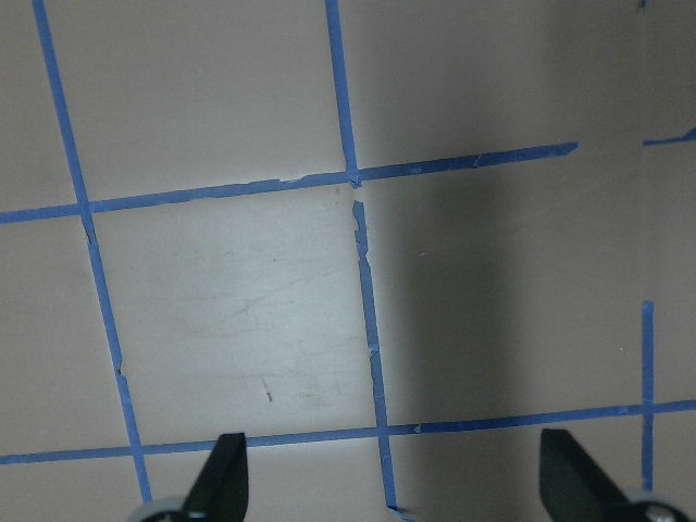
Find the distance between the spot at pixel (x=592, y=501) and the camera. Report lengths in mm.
113

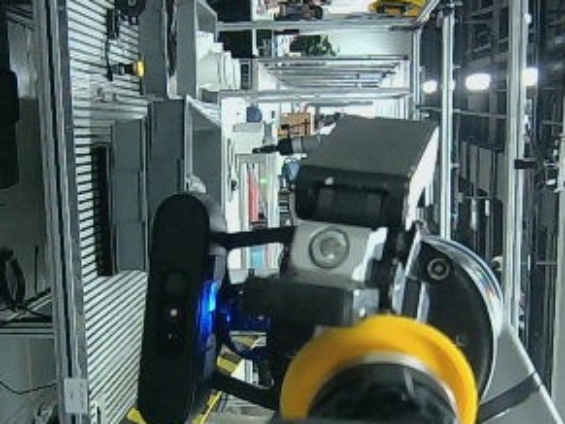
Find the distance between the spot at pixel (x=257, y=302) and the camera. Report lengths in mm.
293

